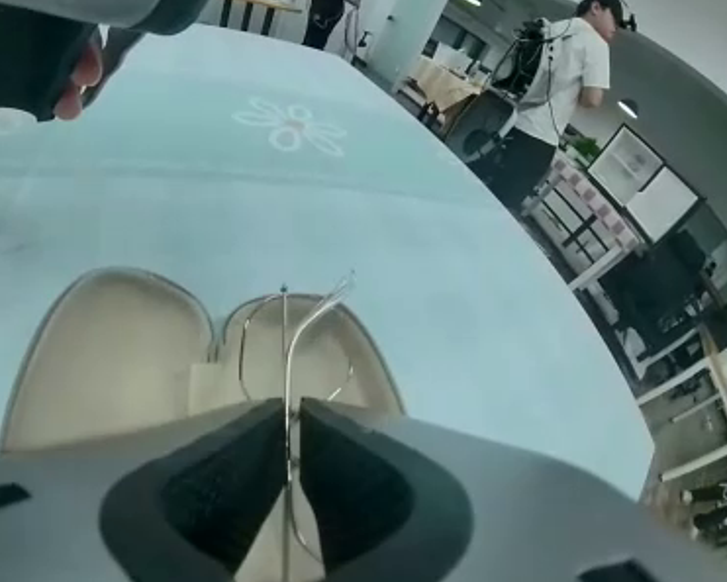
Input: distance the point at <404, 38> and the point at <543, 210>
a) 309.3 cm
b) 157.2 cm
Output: a
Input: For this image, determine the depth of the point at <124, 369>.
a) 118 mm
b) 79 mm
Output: a
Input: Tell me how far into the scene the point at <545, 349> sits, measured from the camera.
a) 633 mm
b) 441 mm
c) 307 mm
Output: c
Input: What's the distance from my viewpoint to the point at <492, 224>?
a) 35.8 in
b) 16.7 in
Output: b
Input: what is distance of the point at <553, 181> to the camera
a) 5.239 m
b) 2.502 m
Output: b
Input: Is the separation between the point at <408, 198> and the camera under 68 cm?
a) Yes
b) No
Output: a
